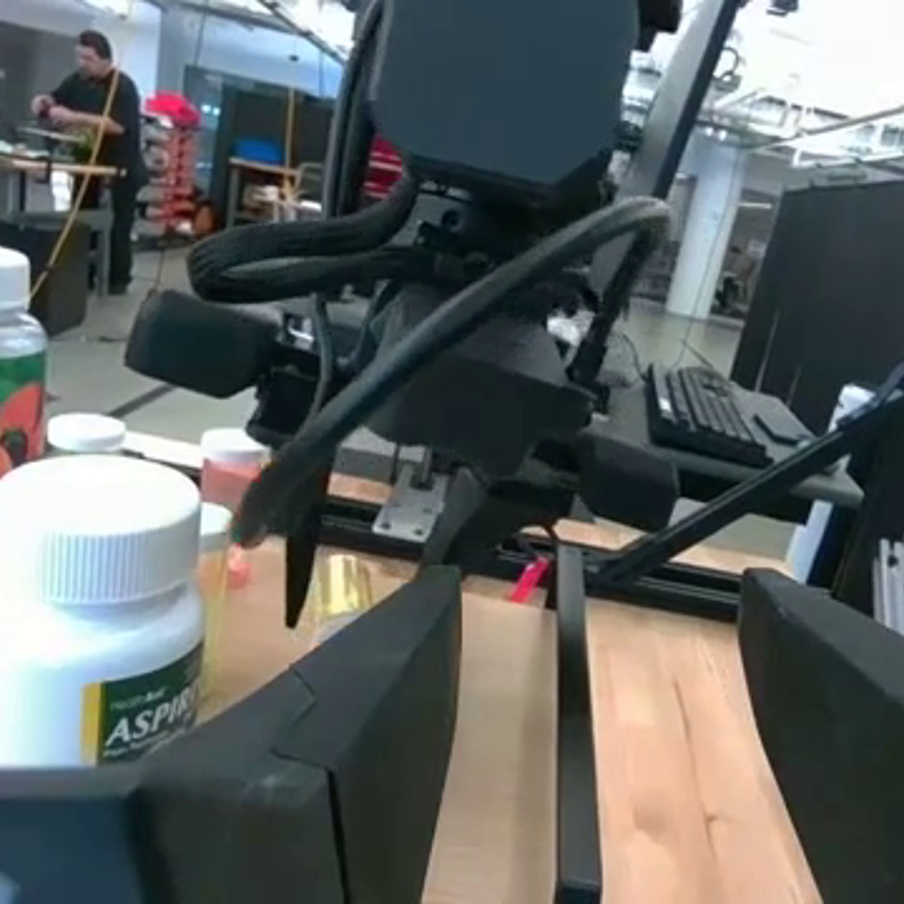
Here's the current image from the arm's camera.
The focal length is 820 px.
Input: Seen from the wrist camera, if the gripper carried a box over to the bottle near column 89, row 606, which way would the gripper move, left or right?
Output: left
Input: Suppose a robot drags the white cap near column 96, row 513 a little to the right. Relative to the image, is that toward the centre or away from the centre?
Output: toward the centre
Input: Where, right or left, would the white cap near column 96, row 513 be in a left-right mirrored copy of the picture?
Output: right
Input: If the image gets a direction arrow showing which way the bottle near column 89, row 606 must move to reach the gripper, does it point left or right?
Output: right
